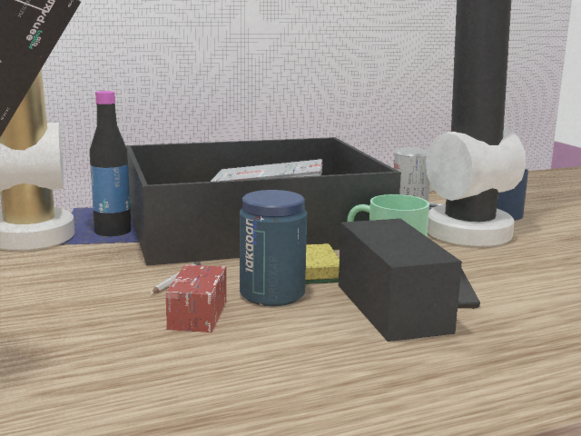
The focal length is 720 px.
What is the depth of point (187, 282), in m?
0.875
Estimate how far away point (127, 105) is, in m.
1.643
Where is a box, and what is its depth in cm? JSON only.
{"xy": [196, 298], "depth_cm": 84.6}
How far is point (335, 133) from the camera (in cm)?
186.5
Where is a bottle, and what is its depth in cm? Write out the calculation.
Location: (109, 171)
Endpoints: (104, 90), (113, 235)
Size in the image = √((113 - 104)² + (235 - 90)²) = 145 px
Actual size ≈ 23.4 cm
Depth = focal length × actual size / size in the image = 720 × 23.4 / 145 = 116.2 cm
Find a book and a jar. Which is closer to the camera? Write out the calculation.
Book: at (271, 171), depth ≈ 121.1 cm
Jar: at (272, 247), depth ≈ 90.4 cm
Depths: 90.4 < 121.1
Closer: jar
